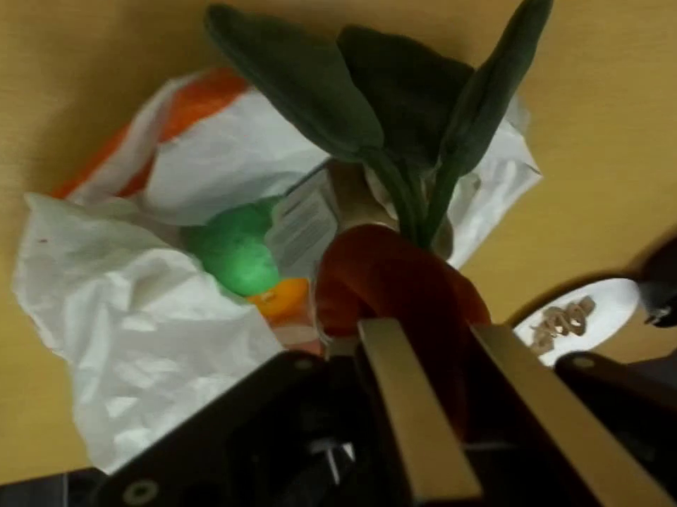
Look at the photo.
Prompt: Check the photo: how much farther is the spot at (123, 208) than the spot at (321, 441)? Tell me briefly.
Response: Close to 19.7cm.

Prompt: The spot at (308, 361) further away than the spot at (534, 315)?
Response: no

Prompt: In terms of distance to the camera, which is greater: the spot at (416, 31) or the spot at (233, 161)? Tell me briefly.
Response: The spot at (416, 31).

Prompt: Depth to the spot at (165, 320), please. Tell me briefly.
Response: Somewhere near 31.1cm.

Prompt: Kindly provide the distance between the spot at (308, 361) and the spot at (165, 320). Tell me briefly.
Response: Roughly 21.8cm in a straight line.

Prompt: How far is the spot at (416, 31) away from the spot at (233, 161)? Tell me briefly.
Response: Somewhere around 16.5cm.

